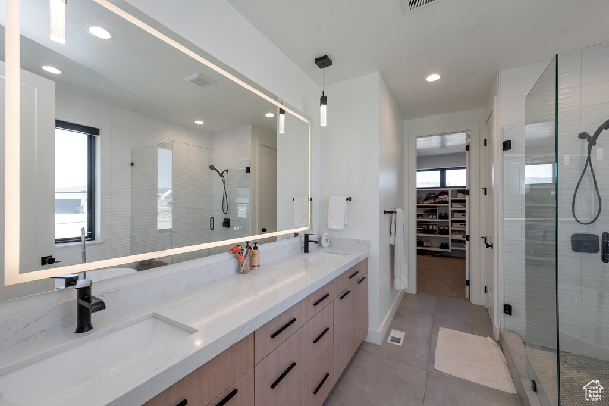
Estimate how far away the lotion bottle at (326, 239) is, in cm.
245.3
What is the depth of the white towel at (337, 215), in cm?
239.8
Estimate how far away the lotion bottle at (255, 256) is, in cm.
162.5
